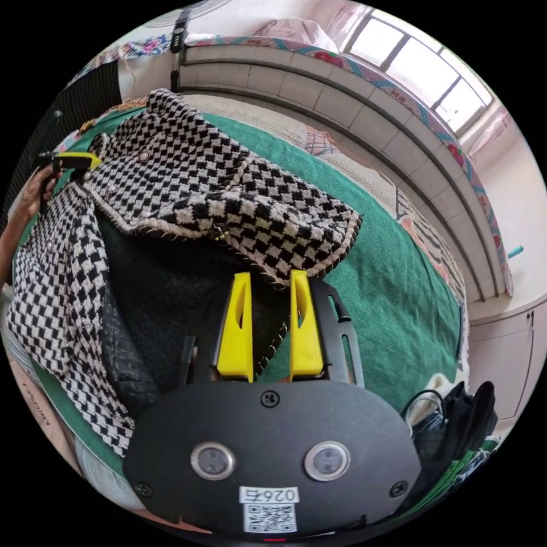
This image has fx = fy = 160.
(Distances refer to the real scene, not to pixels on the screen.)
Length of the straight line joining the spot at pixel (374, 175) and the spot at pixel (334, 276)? 37.5cm
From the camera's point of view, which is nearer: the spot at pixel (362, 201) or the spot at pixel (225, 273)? the spot at pixel (225, 273)
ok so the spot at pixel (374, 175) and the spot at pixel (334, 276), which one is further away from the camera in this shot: the spot at pixel (374, 175)
